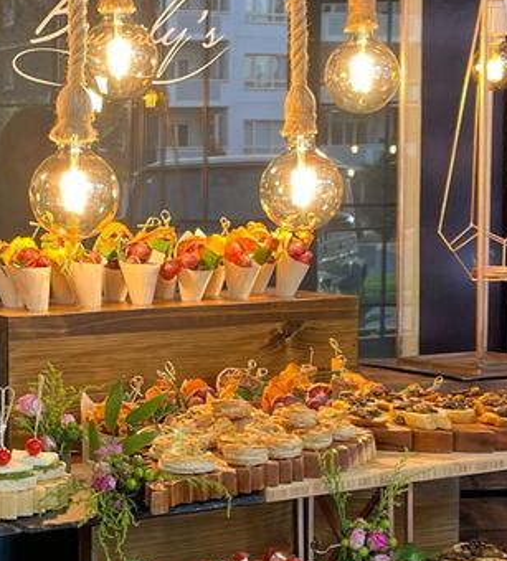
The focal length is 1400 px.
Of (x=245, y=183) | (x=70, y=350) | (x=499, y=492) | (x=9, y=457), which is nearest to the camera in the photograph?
(x=9, y=457)

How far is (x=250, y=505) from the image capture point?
400 centimetres

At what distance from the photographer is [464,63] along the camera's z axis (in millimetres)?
6110

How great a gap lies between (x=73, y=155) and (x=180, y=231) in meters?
1.92

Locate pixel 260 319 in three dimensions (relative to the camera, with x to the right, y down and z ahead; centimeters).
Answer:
(2, 12, 438)

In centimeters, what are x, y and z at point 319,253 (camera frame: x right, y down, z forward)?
(28, -12, 600)

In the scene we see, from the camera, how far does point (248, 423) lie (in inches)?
152

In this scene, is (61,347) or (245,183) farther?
(245,183)

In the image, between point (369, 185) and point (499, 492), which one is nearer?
point (499, 492)

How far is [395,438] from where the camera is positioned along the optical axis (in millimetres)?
4233

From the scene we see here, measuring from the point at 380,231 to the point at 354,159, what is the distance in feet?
1.10

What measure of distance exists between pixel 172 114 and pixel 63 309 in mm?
1730

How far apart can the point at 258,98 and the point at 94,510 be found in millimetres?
2678

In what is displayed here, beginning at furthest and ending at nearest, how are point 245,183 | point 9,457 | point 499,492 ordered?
point 245,183 → point 499,492 → point 9,457

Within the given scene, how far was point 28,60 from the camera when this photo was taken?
205 inches

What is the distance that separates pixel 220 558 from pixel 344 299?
37.4 inches

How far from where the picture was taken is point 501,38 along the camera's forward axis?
5306 millimetres

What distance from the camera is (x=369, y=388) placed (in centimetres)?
451

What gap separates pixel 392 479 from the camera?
3.97m

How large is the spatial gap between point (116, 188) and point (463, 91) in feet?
8.71

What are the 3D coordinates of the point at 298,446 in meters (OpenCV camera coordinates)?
(0.11, 0.44, 3.79)

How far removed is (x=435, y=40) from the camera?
6.01 meters

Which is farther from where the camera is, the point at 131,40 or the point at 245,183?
the point at 245,183
